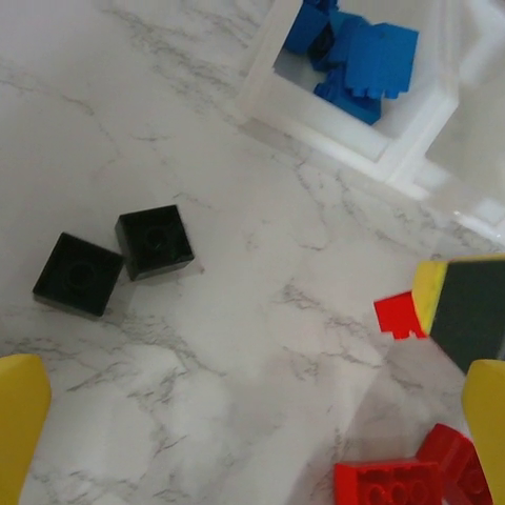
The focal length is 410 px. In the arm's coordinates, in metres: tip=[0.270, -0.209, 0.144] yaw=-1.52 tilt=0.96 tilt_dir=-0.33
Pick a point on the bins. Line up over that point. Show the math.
Bins: at (337, 142)
Spot straight below the gripper: (133, 388)
Gap right in the image ≈ 0.109 m
Gap up in the image ≈ 0.157 m
Image right, in the arm's axes = (cos(yaw), sin(yaw)) = (cos(-1.52), sin(-1.52)) = (0.051, -0.999)
Image up, in the arm's axes = (-sin(yaw), cos(yaw)) = (0.999, 0.051)
Move = gap right * image right + gap up * image up = 0.109 * (0.051, -0.999) + 0.157 * (0.999, 0.051) = (0.162, -0.101) m
Goal = tip + move = (0.270, -0.209) + (0.162, -0.101) = (0.432, -0.310) m
Length of the move = sqrt(0.162^2 + (-0.101)^2) = 0.191 m
Lined up before the move (within 0.02 m)? 0.191 >= 0.02, so no
